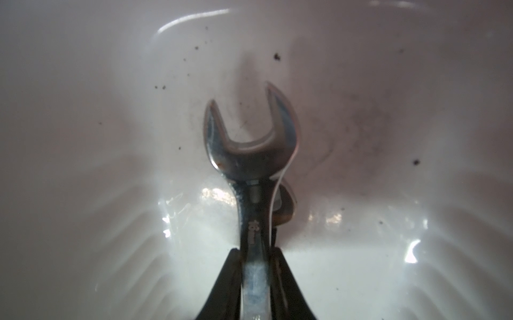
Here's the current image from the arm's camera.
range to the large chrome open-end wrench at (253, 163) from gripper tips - 2.1 inches.
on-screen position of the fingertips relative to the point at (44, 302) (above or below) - Above.
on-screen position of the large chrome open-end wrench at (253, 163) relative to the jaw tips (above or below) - Above.
